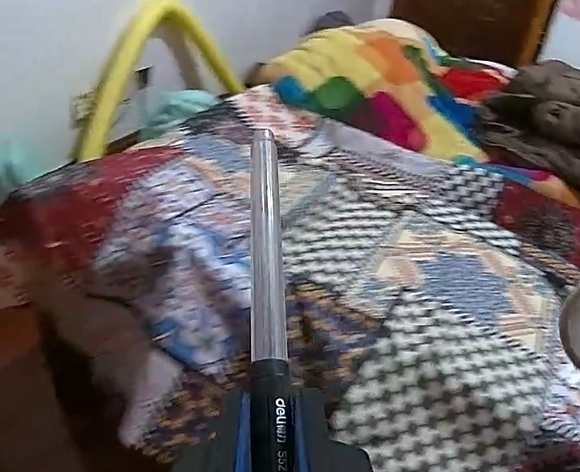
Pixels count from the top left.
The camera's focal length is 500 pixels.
Depth of pixel column 403, row 447 minus depth of the black grip at pixel column 276, row 448, in cm? Leave out the unit. 33.8
Depth of pixel column 198, row 59 minus depth of pixel column 460, row 72, in cm? Leave out the unit. 51.9
Depth of the patchwork cover at pixel column 437, row 277 minus depth of pixel column 351, row 352, in cm? Leave out the unit. 11.1
Tell me how far into the scene pixel column 7, row 16 sits, measured from the camera. Report lengths in cm. Leave out the unit. 92.7
Is the separation between pixel column 11, row 80 and the camera under 200 centimetres? Yes.
Compute the depth of pixel column 9, row 343 in camera coordinates. Report lengths in cm. Leave out the unit. 90.1
Taking depth into account, what's the distance between the black grip at pixel column 276, row 448 and the patchwork cover at pixel column 437, row 277, in cm? Leave out the unit. 51.0
Compute the norm of the vector from pixel column 460, row 72 to pixel column 403, row 447. Report lengths in cm. Leave out the unit. 96.8
